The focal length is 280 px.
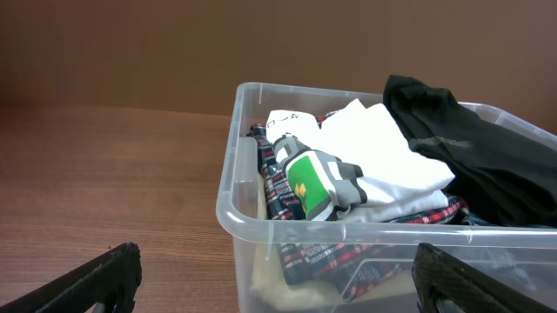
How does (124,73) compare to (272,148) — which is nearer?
(272,148)

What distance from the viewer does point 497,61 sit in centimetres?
58.1

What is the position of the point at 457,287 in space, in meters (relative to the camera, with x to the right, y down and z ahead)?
(0.046, 0.034, 0.072)

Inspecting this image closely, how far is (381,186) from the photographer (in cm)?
22.7

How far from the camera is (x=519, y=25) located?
0.543 meters

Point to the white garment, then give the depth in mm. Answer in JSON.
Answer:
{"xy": [392, 165], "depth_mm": 244}

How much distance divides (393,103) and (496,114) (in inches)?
6.74

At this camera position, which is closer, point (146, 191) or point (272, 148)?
point (272, 148)

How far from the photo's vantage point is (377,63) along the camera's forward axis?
1.878ft

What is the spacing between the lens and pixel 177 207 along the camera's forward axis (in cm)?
35.7

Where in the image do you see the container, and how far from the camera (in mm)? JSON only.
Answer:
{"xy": [228, 204], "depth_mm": 168}

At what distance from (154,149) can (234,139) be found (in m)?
0.284

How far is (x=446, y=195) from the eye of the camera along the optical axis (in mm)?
265

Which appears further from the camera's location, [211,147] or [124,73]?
[124,73]

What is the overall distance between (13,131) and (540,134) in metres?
0.777

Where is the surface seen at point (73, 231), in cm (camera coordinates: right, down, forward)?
(-22.4, 8.1, 30.5)

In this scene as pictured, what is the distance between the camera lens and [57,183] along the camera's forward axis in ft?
1.216

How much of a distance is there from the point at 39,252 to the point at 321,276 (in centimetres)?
27.8

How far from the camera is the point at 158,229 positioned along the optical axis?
32.3 cm
